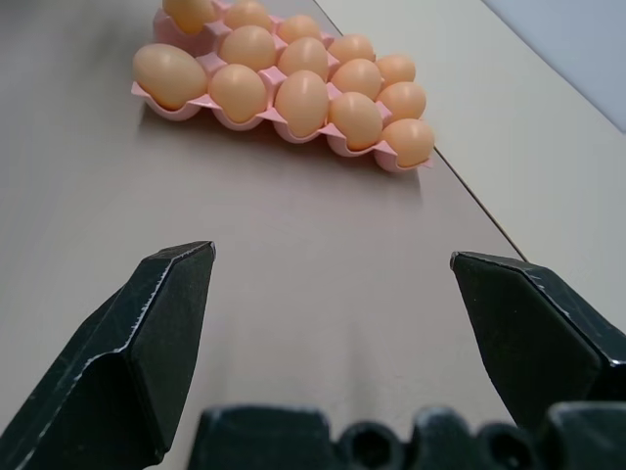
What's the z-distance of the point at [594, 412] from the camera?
The point at [594, 412] sits about 50 mm away.
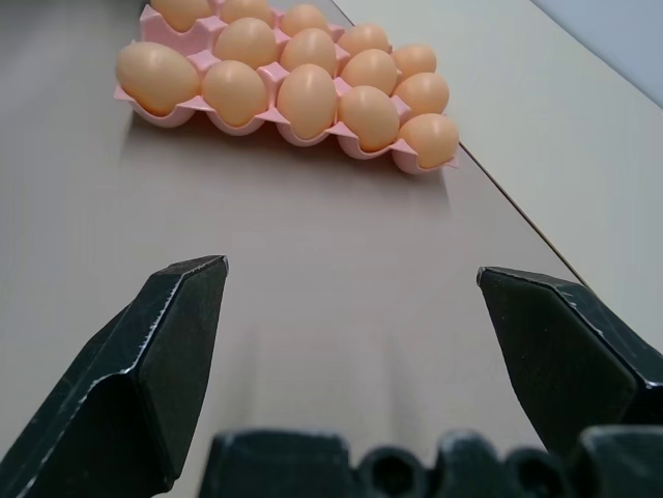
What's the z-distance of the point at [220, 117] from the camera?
The point at [220, 117] sits about 250 mm away.
